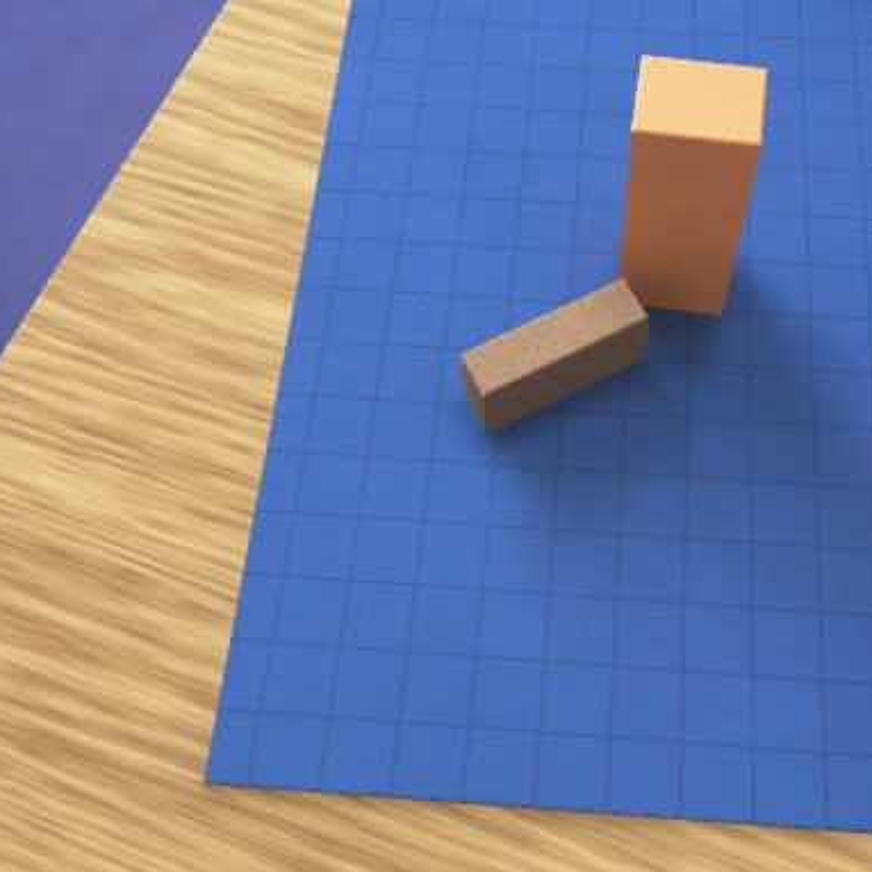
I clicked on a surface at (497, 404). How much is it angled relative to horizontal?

90°.

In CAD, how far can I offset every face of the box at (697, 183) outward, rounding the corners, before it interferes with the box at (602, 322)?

8mm.

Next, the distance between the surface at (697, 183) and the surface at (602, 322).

66mm.

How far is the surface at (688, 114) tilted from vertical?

90°.

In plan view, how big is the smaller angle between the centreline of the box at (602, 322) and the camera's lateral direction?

26°.

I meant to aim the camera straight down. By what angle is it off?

24°.

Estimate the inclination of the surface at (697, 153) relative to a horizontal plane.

90°.

